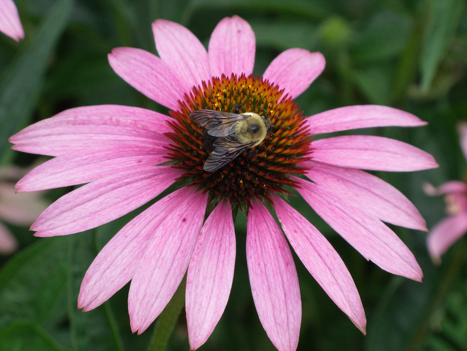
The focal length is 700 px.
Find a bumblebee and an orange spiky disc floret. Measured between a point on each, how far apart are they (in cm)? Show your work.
Bumblebee: at (229, 135), depth ≈ 14.9 cm
Orange spiky disc floret: at (249, 163), depth ≈ 15.4 cm
Gap across the image ≈ 0.7 cm
Depth gap = 15.4 - 14.9 = 0.5 cm
Total distance = √(gap across the image² + depth gap²) = √(0.7² + 0.5²) = 0.9 cm
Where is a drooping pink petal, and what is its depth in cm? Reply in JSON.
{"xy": [93, 130], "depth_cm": 14.9}
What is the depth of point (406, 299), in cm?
20.2
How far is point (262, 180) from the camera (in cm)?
15.3
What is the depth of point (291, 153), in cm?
15.6
